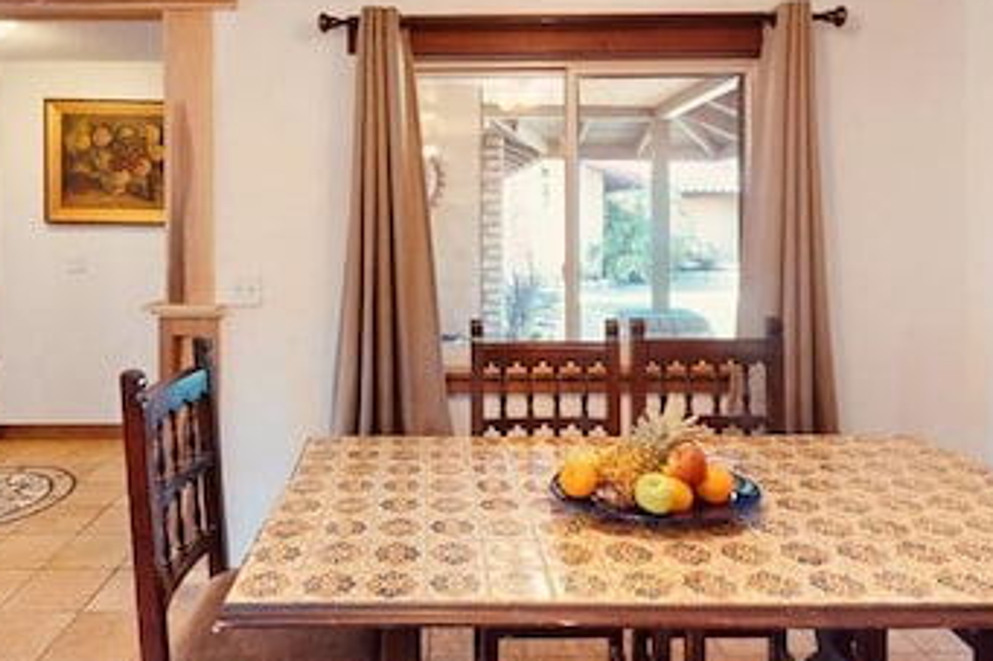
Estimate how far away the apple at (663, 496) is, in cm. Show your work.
Endpoints: (633, 494), (693, 494)
Actual size: about 10.9 cm
Size in pixels = 693 - 633 = 60 px
Focal length: about 790 px
Distance from the camera = focal length * actual size / size in pixels = 790 * 10.9 / 60 = 143.5 cm
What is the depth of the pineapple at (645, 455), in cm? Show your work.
Endpoints: (683, 402), (603, 503)
Actual size: about 25.0 cm
Size in pixels = sqrt((683 - 603)^2 + (503 - 402)^2) = 129 px
Distance from the camera = focal length * actual size / size in pixels = 790 * 25.0 / 129 = 153.1 cm
